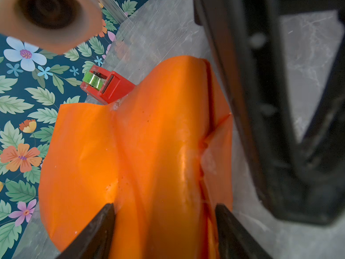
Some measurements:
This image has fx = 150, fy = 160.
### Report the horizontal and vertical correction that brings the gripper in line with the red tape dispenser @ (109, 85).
85 mm left, 39 mm up

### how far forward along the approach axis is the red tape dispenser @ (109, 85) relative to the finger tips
approx. 175 mm

